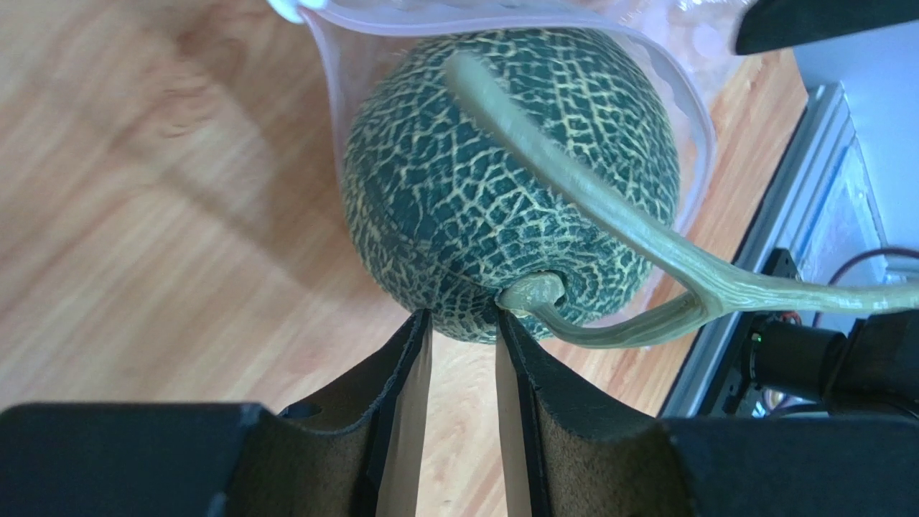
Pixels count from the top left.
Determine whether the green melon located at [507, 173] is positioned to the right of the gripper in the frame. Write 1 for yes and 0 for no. 1
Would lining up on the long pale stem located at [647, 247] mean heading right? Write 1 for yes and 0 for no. 1
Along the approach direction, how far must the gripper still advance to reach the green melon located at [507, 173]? 18 mm
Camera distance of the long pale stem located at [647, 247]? 96 mm
